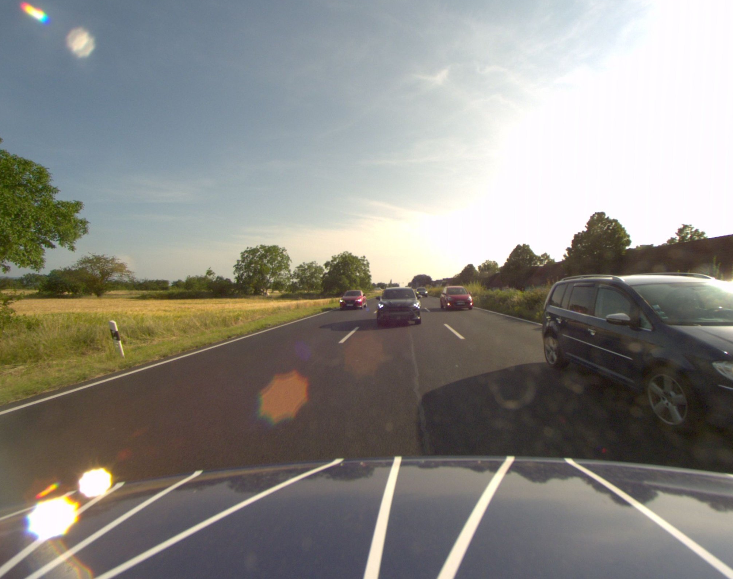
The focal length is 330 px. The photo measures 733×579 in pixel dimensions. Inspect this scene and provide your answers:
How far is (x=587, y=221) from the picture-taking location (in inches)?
1626

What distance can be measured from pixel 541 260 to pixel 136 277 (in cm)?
8314

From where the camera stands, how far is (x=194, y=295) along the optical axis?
64.4 m

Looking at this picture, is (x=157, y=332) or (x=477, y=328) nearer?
(x=477, y=328)

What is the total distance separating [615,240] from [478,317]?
109 feet

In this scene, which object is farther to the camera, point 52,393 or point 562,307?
point 52,393

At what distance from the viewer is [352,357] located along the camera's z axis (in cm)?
819

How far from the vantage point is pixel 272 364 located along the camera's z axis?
797 centimetres

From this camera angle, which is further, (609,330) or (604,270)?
(604,270)

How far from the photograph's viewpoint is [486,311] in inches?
801

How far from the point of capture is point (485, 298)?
24.6m

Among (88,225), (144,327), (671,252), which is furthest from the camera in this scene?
(671,252)

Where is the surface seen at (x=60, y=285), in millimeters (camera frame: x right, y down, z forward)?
(-60850, -734, 73524)

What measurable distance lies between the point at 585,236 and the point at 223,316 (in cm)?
4320

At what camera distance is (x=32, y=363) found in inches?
394

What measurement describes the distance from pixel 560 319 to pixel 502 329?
22.7ft

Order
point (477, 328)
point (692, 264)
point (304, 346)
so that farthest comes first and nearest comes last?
point (692, 264), point (477, 328), point (304, 346)

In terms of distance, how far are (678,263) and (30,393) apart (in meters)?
43.5

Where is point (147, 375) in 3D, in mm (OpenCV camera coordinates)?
(-4544, 1814, 7505)

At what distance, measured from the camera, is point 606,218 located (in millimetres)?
40181

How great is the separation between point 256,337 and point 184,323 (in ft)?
19.9

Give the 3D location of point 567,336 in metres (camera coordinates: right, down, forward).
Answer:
(3.32, 0.77, 5.14)

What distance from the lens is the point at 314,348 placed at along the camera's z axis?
386 inches
